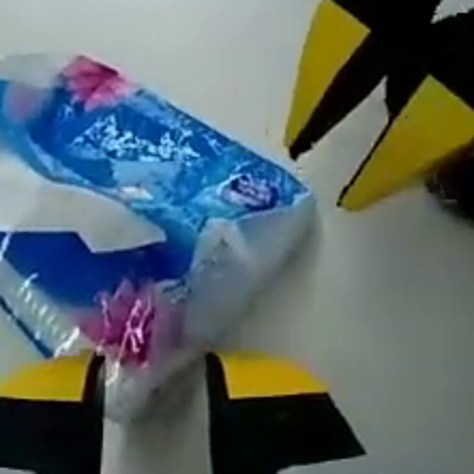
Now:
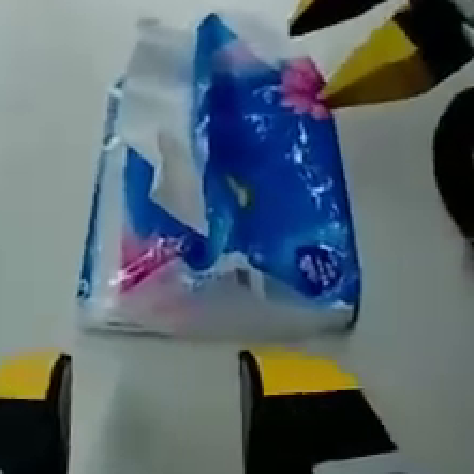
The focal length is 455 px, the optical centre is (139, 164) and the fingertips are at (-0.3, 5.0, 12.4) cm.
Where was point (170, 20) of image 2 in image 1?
[90, 13]
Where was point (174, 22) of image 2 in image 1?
[94, 14]
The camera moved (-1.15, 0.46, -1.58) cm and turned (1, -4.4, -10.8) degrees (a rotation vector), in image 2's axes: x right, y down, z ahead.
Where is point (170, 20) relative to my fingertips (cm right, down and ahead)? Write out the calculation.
In image 1: (90, 13)
Lens distortion: too large to triangulate
Depth by eye ≈ 28.5 cm
Right of the camera ≈ 2.0 cm
Down from the camera ≈ -9.4 cm
From the fingertips = (right, down, depth) − fingertips = (2.0, -9.4, 28.5) − (-0.3, 5.0, 12.4) = (2.3, -14.4, 16.1) cm
Is that point where the fingertips would close? no
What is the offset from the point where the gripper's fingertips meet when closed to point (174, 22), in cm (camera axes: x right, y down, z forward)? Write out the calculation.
In image 1: (94, 14)
Lens distortion: too large to triangulate
Depth by eye ≈ 28.3 cm
Right of the camera ≈ 2.2 cm
Down from the camera ≈ -9.2 cm
From the fingertips = (right, down, depth) − fingertips = (2.2, -9.2, 28.3) − (-0.3, 5.0, 12.4) = (2.5, -14.2, 15.9) cm
Is that point where the fingertips would close? no
